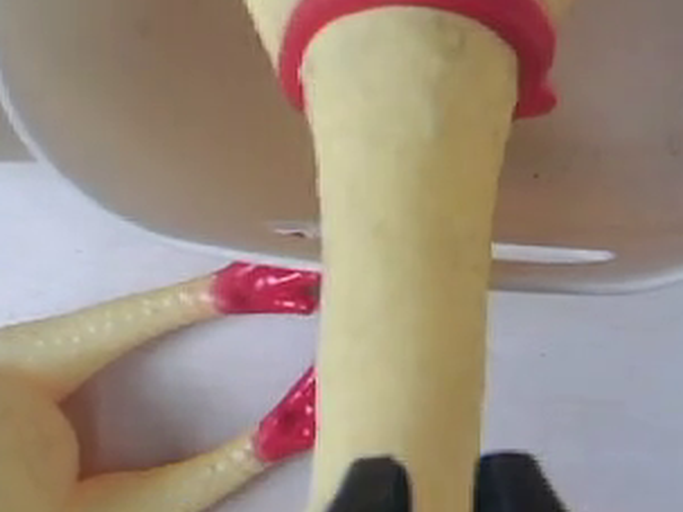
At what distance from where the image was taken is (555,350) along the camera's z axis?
33.3 centimetres

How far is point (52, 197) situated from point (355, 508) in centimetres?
31.3

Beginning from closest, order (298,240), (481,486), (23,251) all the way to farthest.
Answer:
(481,486) → (298,240) → (23,251)

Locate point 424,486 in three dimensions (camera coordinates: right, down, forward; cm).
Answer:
(1.2, 3.3, 15.8)

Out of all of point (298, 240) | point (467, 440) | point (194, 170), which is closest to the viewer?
point (467, 440)

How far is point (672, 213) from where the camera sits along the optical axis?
1.031ft

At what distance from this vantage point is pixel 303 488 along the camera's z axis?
0.36 meters

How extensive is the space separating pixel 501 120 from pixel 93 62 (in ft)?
0.33

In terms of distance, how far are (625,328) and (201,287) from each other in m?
0.13

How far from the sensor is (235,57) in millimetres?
300

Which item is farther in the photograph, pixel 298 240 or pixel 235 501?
pixel 235 501

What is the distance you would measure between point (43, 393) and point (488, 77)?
0.23 m

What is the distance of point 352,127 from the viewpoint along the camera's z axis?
183mm

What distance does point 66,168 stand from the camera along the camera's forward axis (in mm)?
224

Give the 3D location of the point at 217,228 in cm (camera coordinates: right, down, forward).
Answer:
(-2.4, -0.5, 22.2)

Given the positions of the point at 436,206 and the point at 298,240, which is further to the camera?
the point at 298,240

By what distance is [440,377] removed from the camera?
167 millimetres

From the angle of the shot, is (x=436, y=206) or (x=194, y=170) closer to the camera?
(x=436, y=206)

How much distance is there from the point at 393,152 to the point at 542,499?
0.09m

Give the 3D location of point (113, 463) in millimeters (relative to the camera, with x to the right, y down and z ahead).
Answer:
(-77, 70, 388)

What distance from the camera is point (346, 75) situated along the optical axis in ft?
0.61

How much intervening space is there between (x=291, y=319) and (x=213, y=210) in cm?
13.4

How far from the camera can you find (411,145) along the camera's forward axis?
17.9 centimetres
